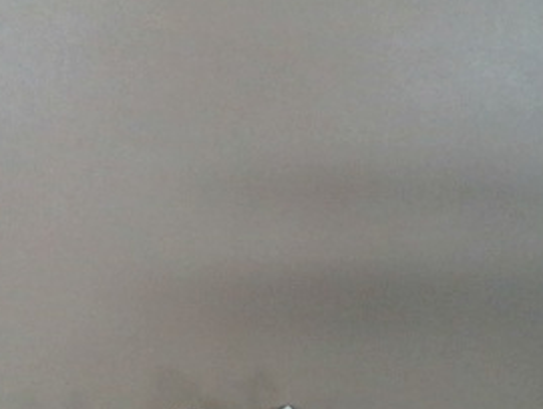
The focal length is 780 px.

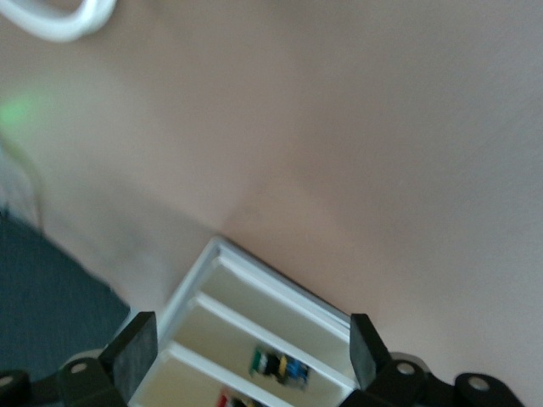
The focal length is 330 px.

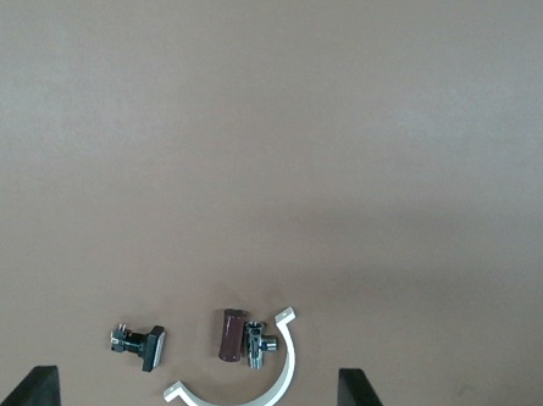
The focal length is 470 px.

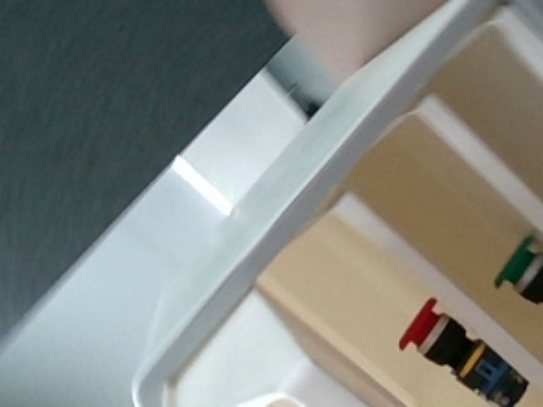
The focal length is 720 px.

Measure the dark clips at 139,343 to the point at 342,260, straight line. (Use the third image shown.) From the dark clips at 139,343 to the point at 342,260 it is 28 cm.
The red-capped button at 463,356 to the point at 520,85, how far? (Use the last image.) The distance from the red-capped button at 463,356 to the point at 520,85 is 16 cm.
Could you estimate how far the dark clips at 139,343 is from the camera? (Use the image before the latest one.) The dark clips at 139,343 appear at a camera distance of 57 cm.
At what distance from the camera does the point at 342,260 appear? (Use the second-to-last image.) From the lens, the point at 342,260 is about 62 cm away.
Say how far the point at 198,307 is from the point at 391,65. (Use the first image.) The straight-line distance between the point at 198,307 and the point at 391,65 is 22 cm.
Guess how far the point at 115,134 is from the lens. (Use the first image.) The picture puts the point at 115,134 at a depth of 54 cm.
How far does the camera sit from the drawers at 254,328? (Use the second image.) The drawers at 254,328 appear at a camera distance of 42 cm.
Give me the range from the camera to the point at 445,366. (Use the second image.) The z-distance from the camera to the point at 445,366 is 50 cm.
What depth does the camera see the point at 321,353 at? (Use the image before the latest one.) The estimated depth of the point at 321,353 from the camera is 63 cm.
